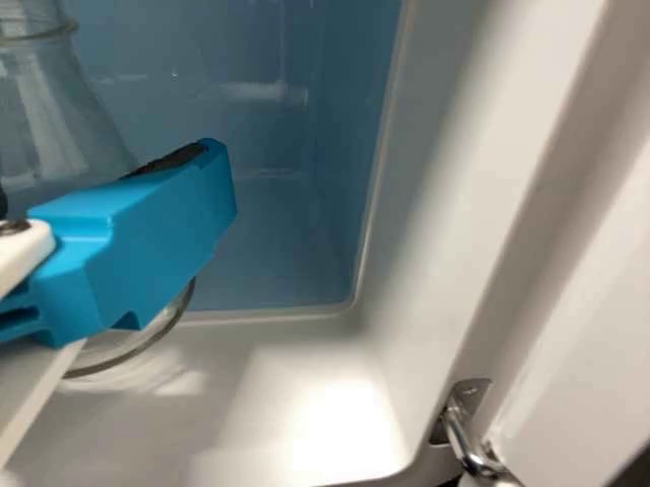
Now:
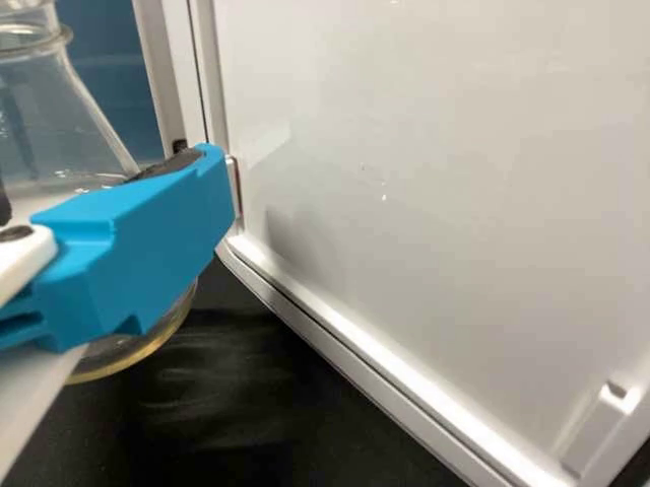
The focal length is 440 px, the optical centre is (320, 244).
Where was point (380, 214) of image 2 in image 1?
out of view
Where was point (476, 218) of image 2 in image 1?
out of view
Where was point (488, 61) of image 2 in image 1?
out of view
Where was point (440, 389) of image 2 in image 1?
out of view
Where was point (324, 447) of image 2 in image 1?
out of view
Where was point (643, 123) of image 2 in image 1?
out of view
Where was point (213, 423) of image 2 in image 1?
out of view
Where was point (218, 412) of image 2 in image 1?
out of view
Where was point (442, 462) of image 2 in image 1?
out of view
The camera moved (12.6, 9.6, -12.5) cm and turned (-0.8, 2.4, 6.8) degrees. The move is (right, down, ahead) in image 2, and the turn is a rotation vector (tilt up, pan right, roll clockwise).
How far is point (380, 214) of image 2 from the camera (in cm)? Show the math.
Match in image 1: out of view, so can't triangulate
Estimated depth ≈ 15.9 cm
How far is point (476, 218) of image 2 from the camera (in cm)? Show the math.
Match in image 1: out of view, so can't triangulate
Estimated depth ≈ 12.9 cm
